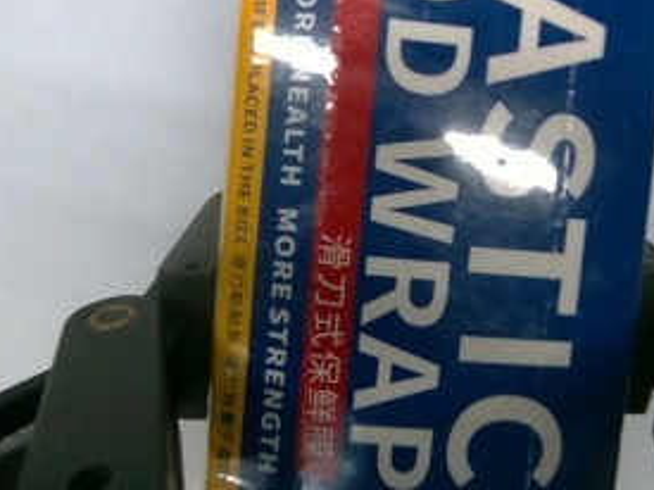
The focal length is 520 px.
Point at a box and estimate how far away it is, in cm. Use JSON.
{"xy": [453, 55], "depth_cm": 6.9}
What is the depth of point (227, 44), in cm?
11.7
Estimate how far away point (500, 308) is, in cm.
6.9
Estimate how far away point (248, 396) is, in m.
0.071
